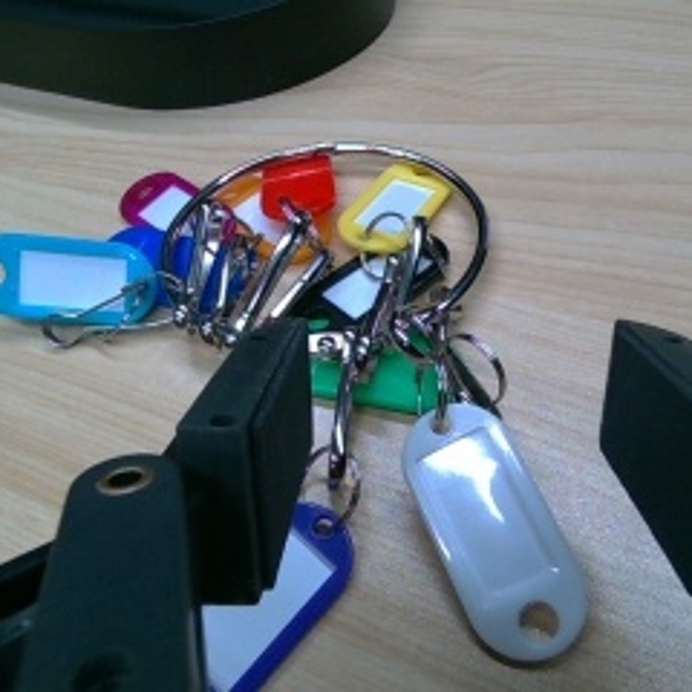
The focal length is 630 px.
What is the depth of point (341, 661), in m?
0.112
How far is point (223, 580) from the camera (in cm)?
7.3
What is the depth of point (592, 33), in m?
0.244
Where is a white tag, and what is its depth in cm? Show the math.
Pixel: (506, 552)
Endpoints: (450, 430), (552, 656)
Apparent size = √((552 - 450)² + (656 - 430)²) = 248 px
Real size ≈ 4.3 cm
Depth = focal length · real size / apparent size = 630 · 4.3 / 248 = 10.9 cm
